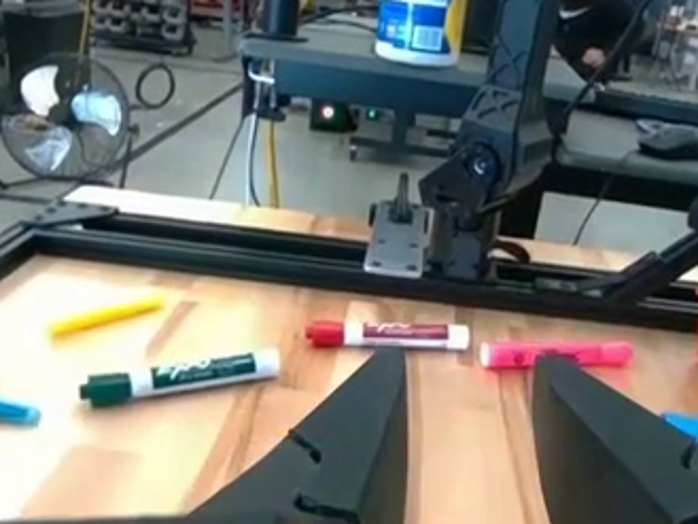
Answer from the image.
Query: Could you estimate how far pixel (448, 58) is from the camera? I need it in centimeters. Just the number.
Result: 82.8
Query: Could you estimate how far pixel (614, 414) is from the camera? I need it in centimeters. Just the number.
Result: 7.9
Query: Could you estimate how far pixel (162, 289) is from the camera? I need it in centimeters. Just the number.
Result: 55.4
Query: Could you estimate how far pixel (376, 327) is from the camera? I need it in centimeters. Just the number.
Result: 49.1
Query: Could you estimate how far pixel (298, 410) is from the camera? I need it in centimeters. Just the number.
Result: 42.5
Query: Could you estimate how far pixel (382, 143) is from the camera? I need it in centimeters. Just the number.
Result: 353.8
